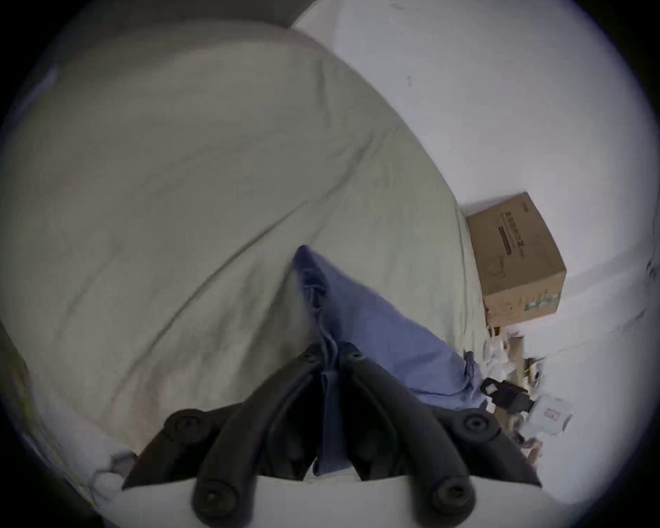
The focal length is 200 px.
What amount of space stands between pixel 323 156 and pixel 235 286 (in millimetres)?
223

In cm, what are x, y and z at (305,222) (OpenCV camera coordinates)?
(-2.6, -4.5, 20.9)

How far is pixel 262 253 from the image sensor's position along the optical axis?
168 mm

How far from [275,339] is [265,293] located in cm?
3.8

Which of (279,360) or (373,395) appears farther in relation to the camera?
(279,360)

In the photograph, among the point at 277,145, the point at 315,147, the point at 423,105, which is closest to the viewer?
the point at 277,145

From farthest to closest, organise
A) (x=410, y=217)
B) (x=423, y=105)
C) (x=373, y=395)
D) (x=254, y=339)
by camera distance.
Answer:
(x=423, y=105), (x=410, y=217), (x=254, y=339), (x=373, y=395)

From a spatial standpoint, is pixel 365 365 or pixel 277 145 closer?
pixel 365 365

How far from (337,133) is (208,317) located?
349mm

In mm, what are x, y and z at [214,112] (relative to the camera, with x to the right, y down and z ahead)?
(-135, -177, 163)

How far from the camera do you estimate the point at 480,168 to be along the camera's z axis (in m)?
0.819

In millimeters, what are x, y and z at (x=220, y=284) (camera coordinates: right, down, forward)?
(-83, 16, 138)

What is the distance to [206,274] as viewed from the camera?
0.437 feet

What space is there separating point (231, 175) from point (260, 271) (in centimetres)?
9.9

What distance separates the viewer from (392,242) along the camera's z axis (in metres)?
0.316

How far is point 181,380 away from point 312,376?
101 mm

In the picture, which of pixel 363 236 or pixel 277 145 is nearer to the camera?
pixel 277 145

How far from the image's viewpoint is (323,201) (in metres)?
0.237

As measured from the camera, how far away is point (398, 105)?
710 mm

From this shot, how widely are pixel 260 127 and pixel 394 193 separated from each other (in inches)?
11.26

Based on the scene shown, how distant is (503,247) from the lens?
797mm

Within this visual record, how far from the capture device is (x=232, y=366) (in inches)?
4.82

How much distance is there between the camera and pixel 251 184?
0.178m
